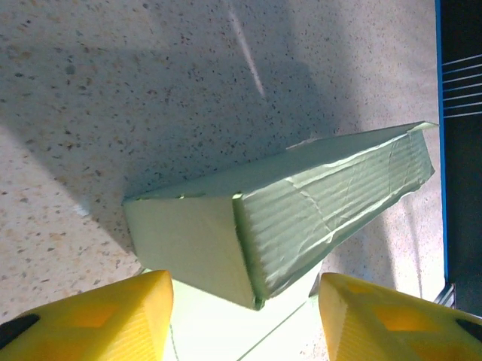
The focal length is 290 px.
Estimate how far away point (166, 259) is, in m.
0.143
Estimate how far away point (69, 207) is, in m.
0.149
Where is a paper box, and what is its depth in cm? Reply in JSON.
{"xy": [238, 232], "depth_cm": 9.6}
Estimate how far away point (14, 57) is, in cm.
13.4
